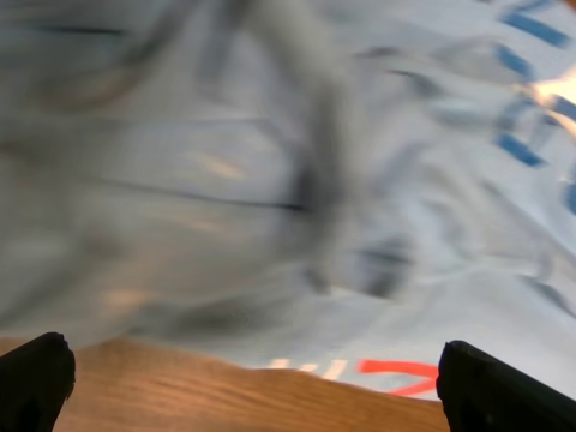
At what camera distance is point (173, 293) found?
158mm

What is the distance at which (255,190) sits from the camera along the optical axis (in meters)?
0.16

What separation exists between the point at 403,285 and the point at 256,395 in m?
0.09

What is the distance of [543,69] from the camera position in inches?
7.30

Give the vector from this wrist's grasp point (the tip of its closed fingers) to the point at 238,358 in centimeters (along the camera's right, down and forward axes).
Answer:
(-1.4, 3.1, 8.1)

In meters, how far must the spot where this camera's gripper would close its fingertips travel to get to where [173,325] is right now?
0.08

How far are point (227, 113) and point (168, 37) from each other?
33 millimetres

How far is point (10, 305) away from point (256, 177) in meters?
0.11

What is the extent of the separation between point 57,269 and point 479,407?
0.461 feet

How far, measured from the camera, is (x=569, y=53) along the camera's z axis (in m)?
0.19

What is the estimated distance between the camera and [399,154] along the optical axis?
174 mm

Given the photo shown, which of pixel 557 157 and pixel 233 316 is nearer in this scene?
pixel 233 316

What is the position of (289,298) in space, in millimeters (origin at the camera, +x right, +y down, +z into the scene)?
(0, 37, 176)

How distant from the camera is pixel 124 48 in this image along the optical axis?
12.9 cm

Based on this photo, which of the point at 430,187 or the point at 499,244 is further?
the point at 499,244

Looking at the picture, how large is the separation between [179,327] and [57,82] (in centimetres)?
10.5

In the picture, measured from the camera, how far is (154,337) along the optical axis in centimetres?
16.0

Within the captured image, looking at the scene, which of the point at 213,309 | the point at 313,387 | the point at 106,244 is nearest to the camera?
the point at 106,244

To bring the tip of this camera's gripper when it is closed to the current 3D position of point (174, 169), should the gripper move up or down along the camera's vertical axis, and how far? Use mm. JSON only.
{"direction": "up", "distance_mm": 51}

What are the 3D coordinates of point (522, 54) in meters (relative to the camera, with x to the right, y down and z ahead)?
(0.103, -0.071, 0.180)

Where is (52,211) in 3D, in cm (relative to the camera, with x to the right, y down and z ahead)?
(-8.6, -0.2, 13.5)

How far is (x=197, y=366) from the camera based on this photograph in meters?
0.17

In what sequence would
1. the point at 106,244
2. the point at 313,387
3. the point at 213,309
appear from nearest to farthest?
the point at 106,244, the point at 213,309, the point at 313,387

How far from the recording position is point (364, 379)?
203mm

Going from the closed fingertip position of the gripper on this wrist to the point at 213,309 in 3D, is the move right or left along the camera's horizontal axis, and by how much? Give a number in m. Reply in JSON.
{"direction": "left", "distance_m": 0.023}

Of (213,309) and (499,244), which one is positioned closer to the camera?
(213,309)

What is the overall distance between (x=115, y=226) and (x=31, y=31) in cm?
7.0
